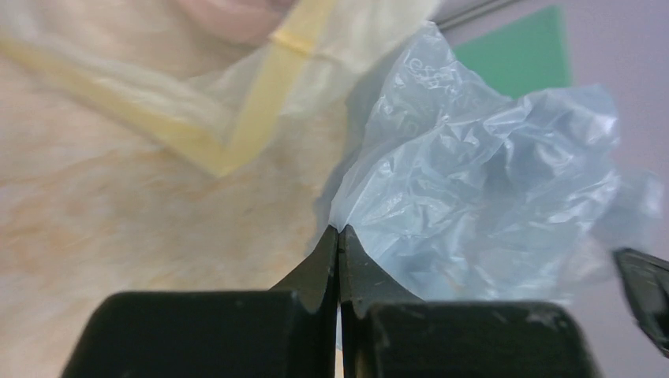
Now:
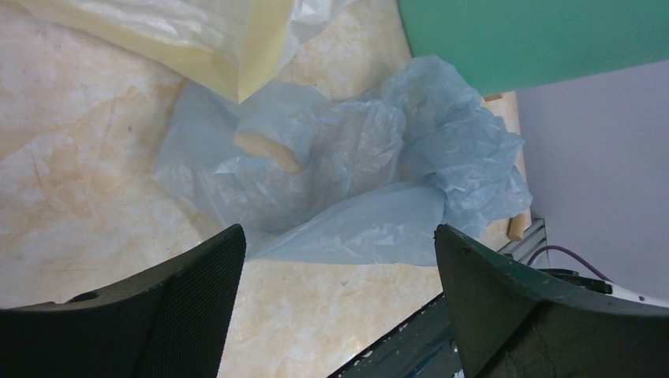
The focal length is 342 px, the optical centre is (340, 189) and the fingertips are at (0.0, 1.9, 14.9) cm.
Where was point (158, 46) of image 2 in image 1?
[154, 119]
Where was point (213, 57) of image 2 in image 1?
[202, 135]
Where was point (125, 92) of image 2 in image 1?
[105, 154]
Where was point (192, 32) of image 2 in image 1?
[188, 112]
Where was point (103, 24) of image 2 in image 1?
[113, 96]
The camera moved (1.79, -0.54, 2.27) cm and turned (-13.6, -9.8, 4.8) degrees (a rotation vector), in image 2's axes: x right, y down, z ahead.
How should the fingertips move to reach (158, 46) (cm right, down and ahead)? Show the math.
Same point in image 1: (154, 119)
Lens distortion: small
Corrected for the turn = (154, 119) rotated by (13.6, 9.8, -4.8) degrees = (205, 52)
Parallax in x = 205 - 158 = 47 px
Pixels from centre = 205 - 340 = -135 px
Depth = (focal length * move right - pixels from centre * move ahead) / parallax = (342 * 1.79 - (-135) * 2.27) / 47 = (612.18 - (-306.45)) / 47 = 918.63 / 47 = 19.5 cm
Right of the camera ~ -10.5 cm
Down from the camera ~ -8.3 cm
From the fingertips = (right, down, depth) - fingertips = (-10.5, -8.3, 19.5) - (0.0, 1.9, 14.9) = (-10.5, -10.2, 4.6) cm
If I closed now, would that point be between the fingertips? no
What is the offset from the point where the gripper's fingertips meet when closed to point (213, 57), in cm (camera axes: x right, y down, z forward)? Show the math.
Same point in image 1: (202, 135)
Lens distortion: small
Corrected for the turn = (202, 135) rotated by (13.6, 9.8, -4.8) degrees = (253, 62)
Parallax in x = 253 - 213 = 40 px
Pixels from centre = 253 - 340 = -87 px
Depth = (focal length * move right - pixels from centre * move ahead) / parallax = (342 * 1.79 - (-87) * 2.27) / 40 = (612.18 - (-197.49)) / 40 = 809.67 / 40 = 20.2 cm
Right of the camera = (x - centre x) * depth / focal length = (213 - 340) * 20.2 / 342 = -7.5 cm
Down from the camera = (y - centre y) * depth / focal length = (57 - 189) * 20.2 / 342 = -7.8 cm
From the fingertips = (right, down, depth) - fingertips = (-7.5, -7.8, 20.2) - (0.0, 1.9, 14.9) = (-7.5, -9.7, 5.3) cm
If I closed now, would that point be between the fingertips? no
